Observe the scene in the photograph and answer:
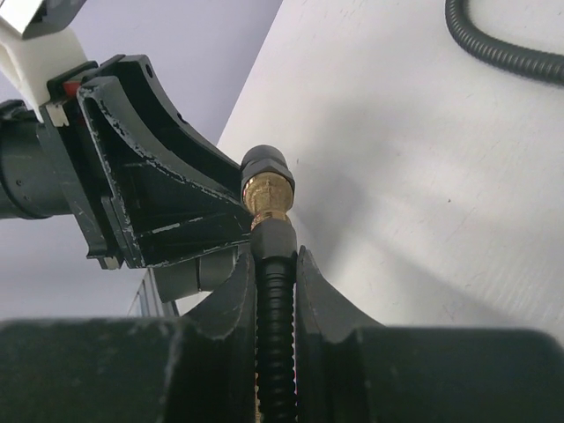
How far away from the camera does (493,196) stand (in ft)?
0.609

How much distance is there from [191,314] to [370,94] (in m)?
0.276

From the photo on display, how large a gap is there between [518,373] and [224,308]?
6.5 cm

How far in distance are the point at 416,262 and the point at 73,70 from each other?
21.0 centimetres

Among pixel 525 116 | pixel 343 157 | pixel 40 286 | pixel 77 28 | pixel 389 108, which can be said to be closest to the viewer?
pixel 525 116

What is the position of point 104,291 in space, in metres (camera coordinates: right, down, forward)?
(-0.369, 0.155, 0.705)

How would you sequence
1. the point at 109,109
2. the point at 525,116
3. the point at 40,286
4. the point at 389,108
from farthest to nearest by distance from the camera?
the point at 40,286 → the point at 389,108 → the point at 525,116 → the point at 109,109

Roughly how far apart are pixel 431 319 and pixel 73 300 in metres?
0.711

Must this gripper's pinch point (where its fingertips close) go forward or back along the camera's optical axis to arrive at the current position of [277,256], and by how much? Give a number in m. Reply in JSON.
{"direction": "back", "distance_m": 0.018}

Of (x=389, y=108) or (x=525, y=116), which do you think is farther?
(x=389, y=108)

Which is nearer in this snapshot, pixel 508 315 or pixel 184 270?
pixel 508 315

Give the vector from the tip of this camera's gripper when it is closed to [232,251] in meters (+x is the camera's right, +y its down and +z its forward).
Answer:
(-0.031, 0.005, 0.071)

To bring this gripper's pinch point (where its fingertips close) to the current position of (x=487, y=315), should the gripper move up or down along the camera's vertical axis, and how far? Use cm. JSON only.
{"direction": "down", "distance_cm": 3.2}

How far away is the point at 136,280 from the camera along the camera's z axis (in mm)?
728

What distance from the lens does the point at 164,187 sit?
0.570ft

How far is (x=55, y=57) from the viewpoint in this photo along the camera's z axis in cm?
14.8

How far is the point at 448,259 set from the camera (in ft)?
0.640

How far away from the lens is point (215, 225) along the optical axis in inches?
7.58

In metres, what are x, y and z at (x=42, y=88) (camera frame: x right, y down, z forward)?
(-0.099, -0.053, 0.140)

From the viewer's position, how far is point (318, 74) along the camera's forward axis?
399mm

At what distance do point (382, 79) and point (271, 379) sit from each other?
0.892 ft

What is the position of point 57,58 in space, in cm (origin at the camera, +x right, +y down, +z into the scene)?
(-9.9, -6.9, 14.9)

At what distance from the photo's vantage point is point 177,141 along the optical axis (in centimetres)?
20.6

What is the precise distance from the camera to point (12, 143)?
0.166 metres

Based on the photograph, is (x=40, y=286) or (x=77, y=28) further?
(x=40, y=286)

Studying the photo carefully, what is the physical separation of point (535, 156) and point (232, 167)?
0.167 metres

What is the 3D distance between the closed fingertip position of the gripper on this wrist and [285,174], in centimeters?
4.5
